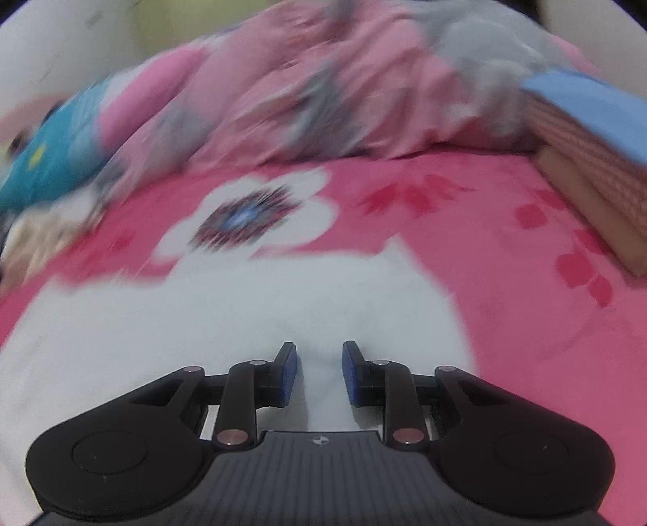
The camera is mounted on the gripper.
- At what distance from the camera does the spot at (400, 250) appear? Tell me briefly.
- 8.8 inches from the camera.
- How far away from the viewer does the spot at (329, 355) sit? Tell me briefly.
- Looks like 5.7 inches.
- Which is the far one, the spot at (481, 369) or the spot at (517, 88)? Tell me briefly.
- The spot at (517, 88) is more distant.
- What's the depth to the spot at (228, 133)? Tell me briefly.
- Maybe 20.0 inches.
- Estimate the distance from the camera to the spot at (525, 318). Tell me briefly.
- Depth: 6.6 inches.
